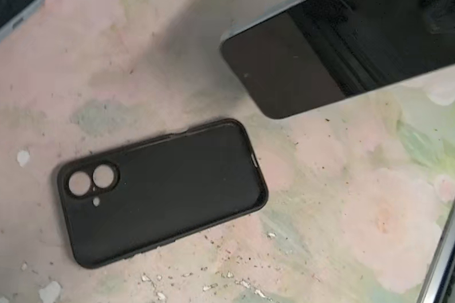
Could you estimate how far the phone case near (x=164, y=189) is from the camera?
Answer:
29.5 cm
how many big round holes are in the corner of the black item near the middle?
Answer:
Two
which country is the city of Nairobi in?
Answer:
Nairobi is in Kenya.
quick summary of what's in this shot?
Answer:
An empty black phone case lies on a worn, pastel floral-looking surface, with a dark, glossy phone-like device at the upper right.
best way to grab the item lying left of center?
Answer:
Pinch it gently by a raised side edge
